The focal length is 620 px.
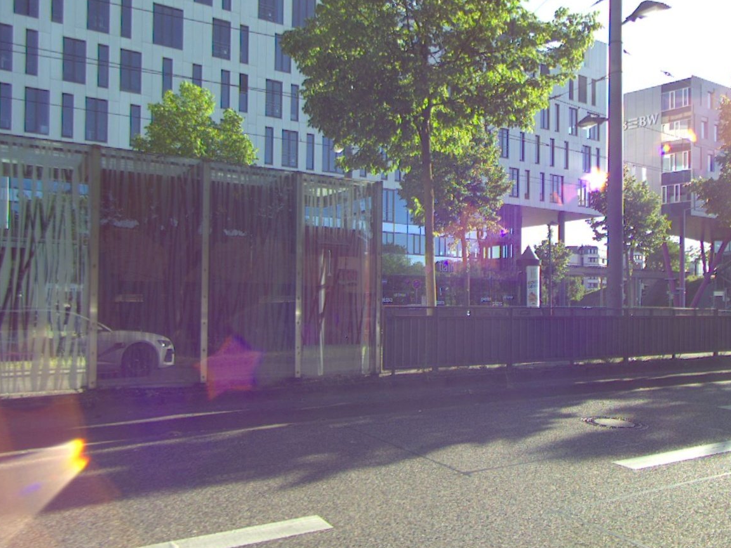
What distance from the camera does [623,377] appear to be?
10216 mm

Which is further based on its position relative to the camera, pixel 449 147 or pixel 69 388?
pixel 449 147

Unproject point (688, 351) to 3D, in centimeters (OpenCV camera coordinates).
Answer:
(673, 156, 1280)

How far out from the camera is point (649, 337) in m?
11.7

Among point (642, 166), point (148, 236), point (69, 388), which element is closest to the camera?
point (69, 388)

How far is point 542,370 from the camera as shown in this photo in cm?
1002

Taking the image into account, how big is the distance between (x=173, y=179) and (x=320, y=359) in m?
2.88

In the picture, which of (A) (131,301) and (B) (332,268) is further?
(B) (332,268)

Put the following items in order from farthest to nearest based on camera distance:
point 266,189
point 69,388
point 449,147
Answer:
point 449,147 → point 266,189 → point 69,388

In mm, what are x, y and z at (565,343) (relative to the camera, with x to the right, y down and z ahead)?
(3414, 1137, 10546)

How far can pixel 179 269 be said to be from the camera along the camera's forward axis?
745 centimetres

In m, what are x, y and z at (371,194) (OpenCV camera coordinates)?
(0.09, -1.06, 8.68)

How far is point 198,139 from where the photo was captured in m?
18.1

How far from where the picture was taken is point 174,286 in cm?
741

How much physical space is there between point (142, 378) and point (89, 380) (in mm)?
558

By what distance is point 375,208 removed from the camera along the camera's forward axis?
8666 millimetres

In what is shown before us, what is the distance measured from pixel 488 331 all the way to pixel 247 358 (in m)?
3.85

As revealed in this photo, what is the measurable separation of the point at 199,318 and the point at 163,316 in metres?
0.41

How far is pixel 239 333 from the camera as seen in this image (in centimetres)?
783

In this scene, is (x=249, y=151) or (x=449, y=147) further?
(x=249, y=151)

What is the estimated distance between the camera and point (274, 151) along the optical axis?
47.4 meters

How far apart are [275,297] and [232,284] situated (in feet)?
1.99

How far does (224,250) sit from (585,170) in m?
62.8
